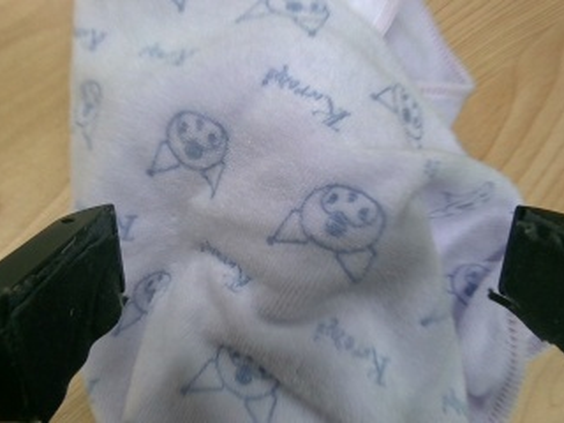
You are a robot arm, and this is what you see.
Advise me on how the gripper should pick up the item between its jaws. Pinch a raised fold of the soft fabric between the jaws and lift it gently.
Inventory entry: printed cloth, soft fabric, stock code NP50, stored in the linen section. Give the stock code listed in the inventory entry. NP50
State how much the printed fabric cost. The photo can't show what the fabric cost, so I can't tell.
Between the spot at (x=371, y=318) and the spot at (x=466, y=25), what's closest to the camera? spot at (x=371, y=318)
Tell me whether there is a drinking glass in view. No, there is no drinking glass in view.
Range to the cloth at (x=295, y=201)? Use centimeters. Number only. 9.4
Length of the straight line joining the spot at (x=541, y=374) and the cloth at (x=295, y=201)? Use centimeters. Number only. 16.4
